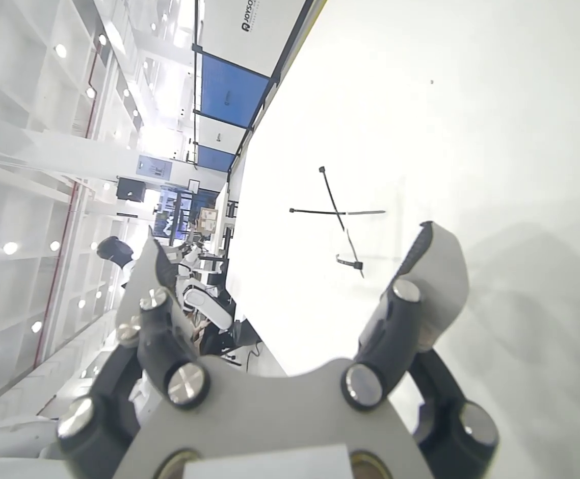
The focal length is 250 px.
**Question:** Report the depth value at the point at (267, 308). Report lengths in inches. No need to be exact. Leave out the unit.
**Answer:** 16

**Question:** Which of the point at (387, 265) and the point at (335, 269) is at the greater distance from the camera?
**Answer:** point at (335, 269)

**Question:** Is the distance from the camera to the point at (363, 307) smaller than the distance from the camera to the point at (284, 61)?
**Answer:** yes

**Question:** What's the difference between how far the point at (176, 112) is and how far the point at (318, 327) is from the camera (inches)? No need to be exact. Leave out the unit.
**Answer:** 226

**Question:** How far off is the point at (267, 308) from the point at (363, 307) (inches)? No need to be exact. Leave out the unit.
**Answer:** 10

